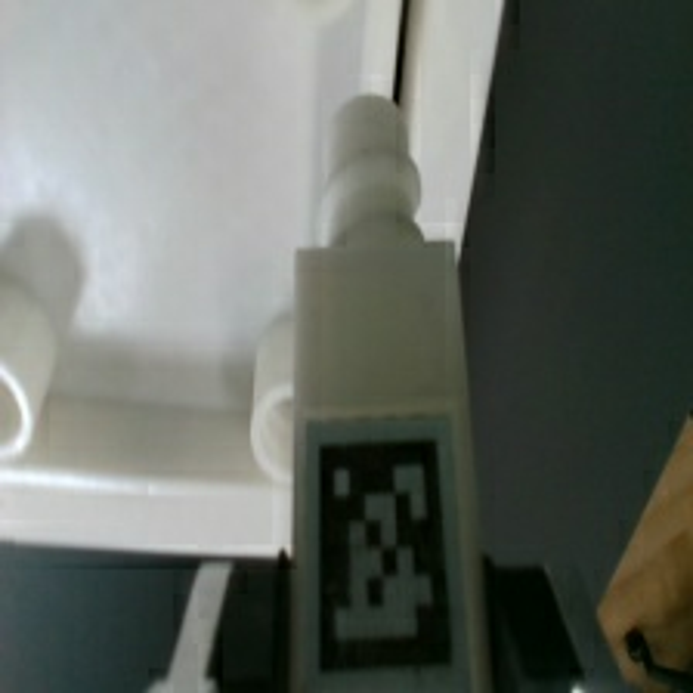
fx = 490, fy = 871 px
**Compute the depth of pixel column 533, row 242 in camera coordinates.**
Its depth is about 20.7 cm.

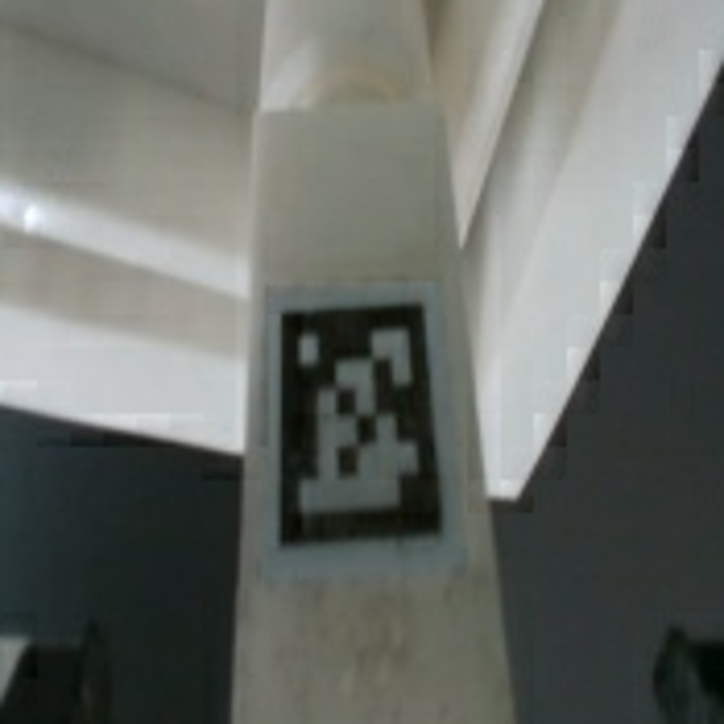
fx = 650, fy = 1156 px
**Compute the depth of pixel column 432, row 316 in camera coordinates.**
Its depth is about 8.6 cm.

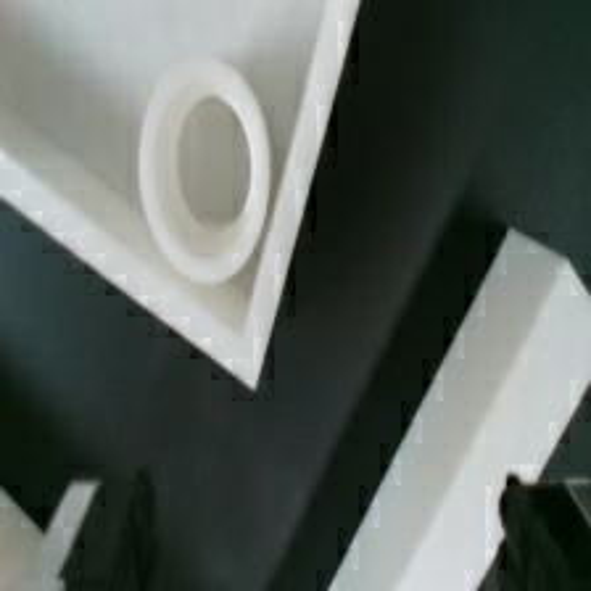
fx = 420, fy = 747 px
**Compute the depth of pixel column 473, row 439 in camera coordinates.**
Its depth is about 11.9 cm.

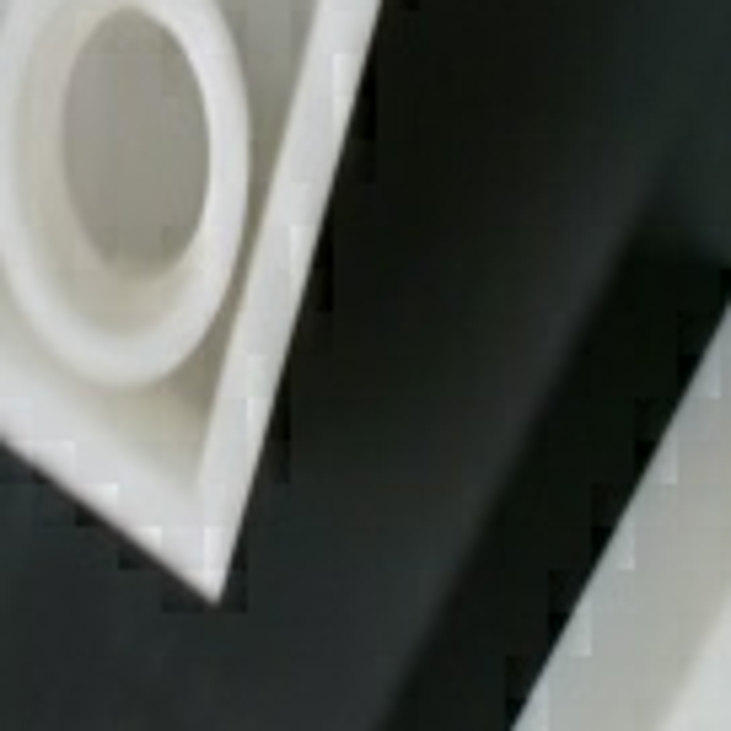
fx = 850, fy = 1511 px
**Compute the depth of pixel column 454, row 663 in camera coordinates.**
Its depth is about 15.0 cm.

